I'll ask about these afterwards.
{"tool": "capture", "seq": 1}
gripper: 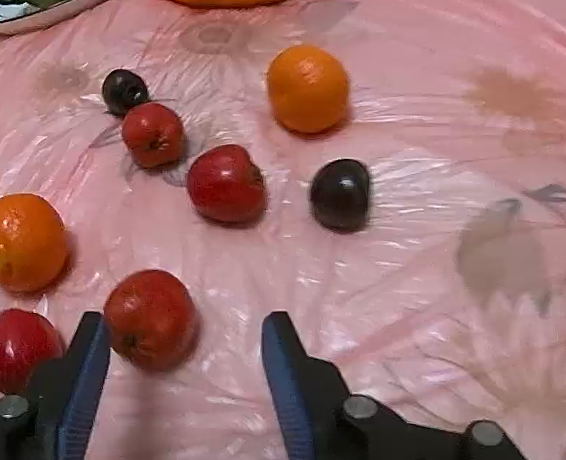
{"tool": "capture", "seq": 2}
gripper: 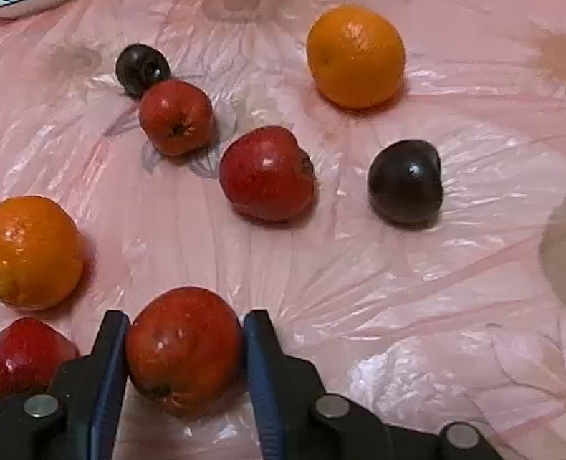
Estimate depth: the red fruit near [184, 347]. 99 millimetres, roughly.
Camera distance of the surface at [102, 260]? I'd estimate 153 millimetres.
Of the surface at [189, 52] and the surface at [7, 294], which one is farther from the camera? The surface at [189, 52] is more distant.
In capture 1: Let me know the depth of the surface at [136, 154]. It's roughly 202 millimetres from the lens.
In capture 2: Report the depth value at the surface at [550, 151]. The surface at [550, 151] sits about 155 millimetres away.
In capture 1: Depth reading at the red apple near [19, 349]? Around 133 millimetres.
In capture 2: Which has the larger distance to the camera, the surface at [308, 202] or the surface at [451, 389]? My answer is the surface at [308, 202].
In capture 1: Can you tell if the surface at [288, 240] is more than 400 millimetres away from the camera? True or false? False
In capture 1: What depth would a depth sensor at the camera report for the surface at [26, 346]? The surface at [26, 346] sits about 135 millimetres away.
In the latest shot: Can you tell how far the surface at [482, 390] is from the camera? Maybe 111 millimetres.
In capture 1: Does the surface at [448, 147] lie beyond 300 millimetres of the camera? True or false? False
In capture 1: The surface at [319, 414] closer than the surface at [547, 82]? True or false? True
